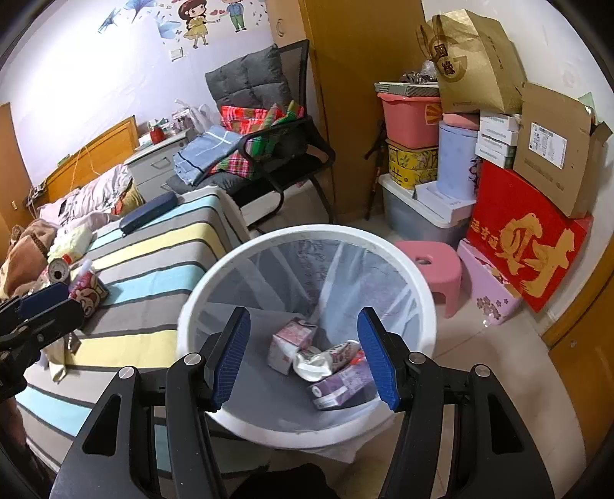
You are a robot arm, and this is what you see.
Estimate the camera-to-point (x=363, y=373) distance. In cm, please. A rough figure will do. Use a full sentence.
From where the picture was taken, point (x=363, y=373) is about 24 cm away.

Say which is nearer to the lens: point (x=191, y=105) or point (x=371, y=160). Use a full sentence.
Out of point (x=191, y=105) and point (x=371, y=160), closest to the camera is point (x=371, y=160).

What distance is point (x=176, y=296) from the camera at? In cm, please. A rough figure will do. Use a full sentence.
The estimated depth of point (x=176, y=296) from the camera is 24 cm.

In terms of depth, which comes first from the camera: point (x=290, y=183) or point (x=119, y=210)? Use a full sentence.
Weighing point (x=290, y=183) against point (x=119, y=210) for camera distance, the nearer is point (x=290, y=183).

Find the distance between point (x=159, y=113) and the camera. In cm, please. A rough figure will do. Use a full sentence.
Seen from the camera, point (x=159, y=113) lies at a depth of 115 cm.

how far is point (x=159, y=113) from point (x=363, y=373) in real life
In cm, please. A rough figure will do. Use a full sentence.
Taking depth into account, point (x=363, y=373) and point (x=159, y=113) are 172 cm apart.

